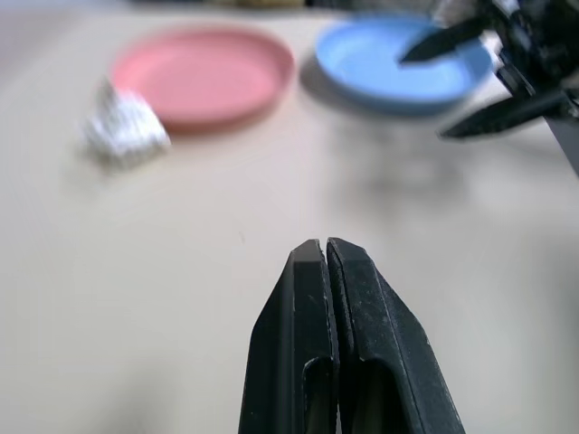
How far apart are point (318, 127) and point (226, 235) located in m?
0.15

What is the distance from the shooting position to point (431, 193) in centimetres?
28.2

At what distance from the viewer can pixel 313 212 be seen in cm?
27.1

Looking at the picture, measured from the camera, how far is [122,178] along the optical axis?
301 millimetres

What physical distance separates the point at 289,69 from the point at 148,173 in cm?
19.0

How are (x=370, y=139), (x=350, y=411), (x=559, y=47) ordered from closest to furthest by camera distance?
(x=350, y=411), (x=559, y=47), (x=370, y=139)

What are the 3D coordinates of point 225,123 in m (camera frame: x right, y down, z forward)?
(-0.059, -0.091, 0.328)

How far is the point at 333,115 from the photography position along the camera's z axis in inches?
14.06

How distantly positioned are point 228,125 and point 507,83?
23.0 centimetres

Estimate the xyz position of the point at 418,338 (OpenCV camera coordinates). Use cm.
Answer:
(2.3, 2.1, 6.4)

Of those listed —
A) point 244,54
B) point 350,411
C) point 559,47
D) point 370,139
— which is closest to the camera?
point 350,411

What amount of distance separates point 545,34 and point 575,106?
52mm

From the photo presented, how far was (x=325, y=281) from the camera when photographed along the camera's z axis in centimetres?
7.4

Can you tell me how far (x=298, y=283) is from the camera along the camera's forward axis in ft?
0.24

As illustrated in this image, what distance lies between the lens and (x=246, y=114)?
32.8cm

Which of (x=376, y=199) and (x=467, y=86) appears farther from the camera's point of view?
(x=467, y=86)

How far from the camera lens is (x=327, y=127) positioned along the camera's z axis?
342 mm

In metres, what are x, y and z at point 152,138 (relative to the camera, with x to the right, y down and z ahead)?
(-0.117, -0.071, 0.301)

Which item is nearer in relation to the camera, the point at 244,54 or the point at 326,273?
the point at 326,273

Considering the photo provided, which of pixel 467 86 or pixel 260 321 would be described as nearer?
pixel 260 321

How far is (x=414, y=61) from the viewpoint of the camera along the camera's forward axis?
0.945ft

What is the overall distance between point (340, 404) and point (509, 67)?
0.910 feet

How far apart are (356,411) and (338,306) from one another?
1.8 centimetres
